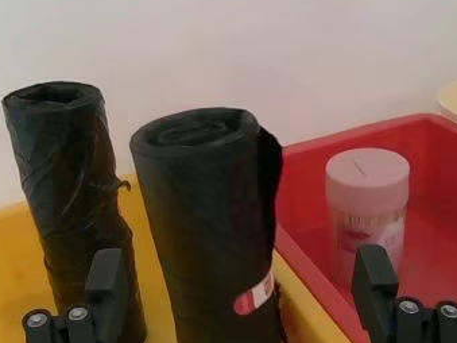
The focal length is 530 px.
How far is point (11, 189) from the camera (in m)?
0.416
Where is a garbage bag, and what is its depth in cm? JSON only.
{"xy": [55, 119], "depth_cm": 25.7}
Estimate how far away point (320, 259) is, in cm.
40.0
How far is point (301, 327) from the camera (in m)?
0.249
